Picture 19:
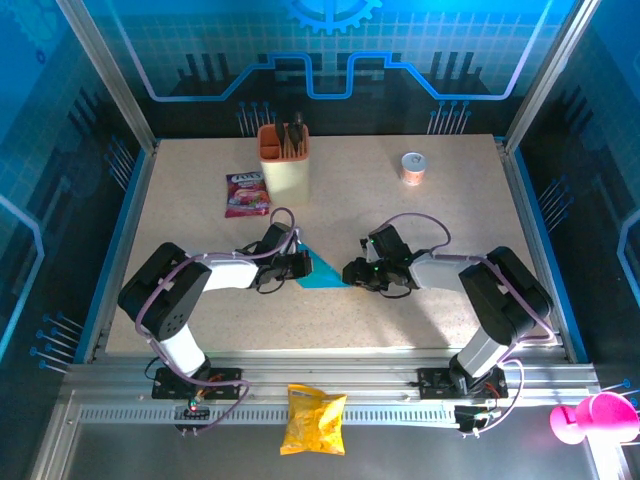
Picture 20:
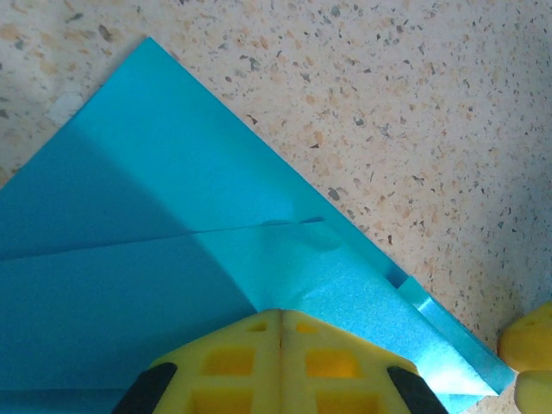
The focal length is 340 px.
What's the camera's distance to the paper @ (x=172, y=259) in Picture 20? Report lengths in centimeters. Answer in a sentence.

Seen from the camera, the paper @ (x=172, y=259) in Picture 20 lies at a depth of 8.0 cm.

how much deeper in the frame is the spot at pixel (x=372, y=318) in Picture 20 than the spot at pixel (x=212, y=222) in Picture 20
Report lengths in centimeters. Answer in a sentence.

The spot at pixel (x=372, y=318) in Picture 20 is farther from the camera than the spot at pixel (x=212, y=222) in Picture 20 by 2.3 cm.

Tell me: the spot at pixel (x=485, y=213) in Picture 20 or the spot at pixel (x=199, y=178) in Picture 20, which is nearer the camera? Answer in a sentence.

Between the spot at pixel (x=485, y=213) in Picture 20 and the spot at pixel (x=199, y=178) in Picture 20, the one more in the foreground is the spot at pixel (x=199, y=178) in Picture 20.

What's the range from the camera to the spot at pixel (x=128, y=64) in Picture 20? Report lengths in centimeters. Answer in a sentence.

The z-distance from the camera to the spot at pixel (x=128, y=64) in Picture 20 is 7.6 cm.

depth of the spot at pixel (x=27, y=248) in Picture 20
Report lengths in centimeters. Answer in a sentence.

The spot at pixel (x=27, y=248) in Picture 20 is at a depth of 6.7 cm.

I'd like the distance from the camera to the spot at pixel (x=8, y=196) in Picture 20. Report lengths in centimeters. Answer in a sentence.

From the lens, the spot at pixel (x=8, y=196) in Picture 20 is about 6.6 cm away.

